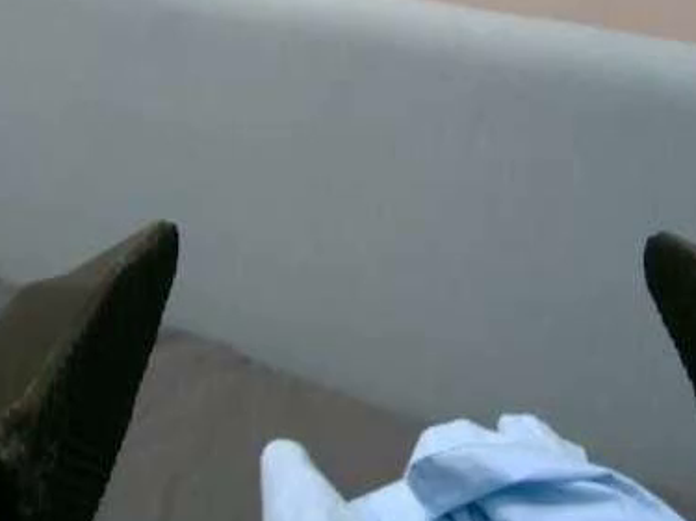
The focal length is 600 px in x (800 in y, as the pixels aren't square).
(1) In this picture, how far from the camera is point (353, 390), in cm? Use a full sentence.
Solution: From the viewpoint of this photo, point (353, 390) is 79.7 centimetres away.
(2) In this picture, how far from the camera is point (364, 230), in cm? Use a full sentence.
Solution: From the viewpoint of this photo, point (364, 230) is 75.6 centimetres away.
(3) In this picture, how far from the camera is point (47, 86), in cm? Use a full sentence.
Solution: From the viewpoint of this photo, point (47, 86) is 82.8 centimetres away.
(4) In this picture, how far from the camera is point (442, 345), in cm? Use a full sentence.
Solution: From the viewpoint of this photo, point (442, 345) is 75.1 centimetres away.
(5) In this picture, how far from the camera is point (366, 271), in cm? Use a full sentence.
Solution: From the viewpoint of this photo, point (366, 271) is 76.5 centimetres away.
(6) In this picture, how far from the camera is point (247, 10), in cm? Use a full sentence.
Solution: From the viewpoint of this photo, point (247, 10) is 73.5 centimetres away.
